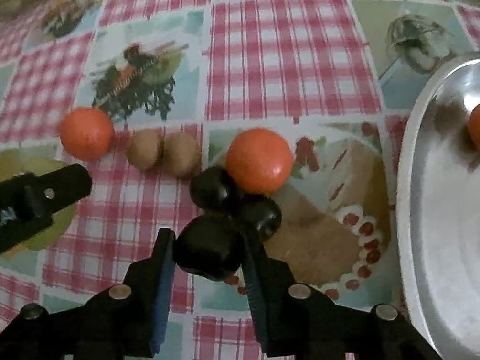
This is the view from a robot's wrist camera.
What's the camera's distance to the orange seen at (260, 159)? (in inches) 6
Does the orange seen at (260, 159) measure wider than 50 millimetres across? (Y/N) N
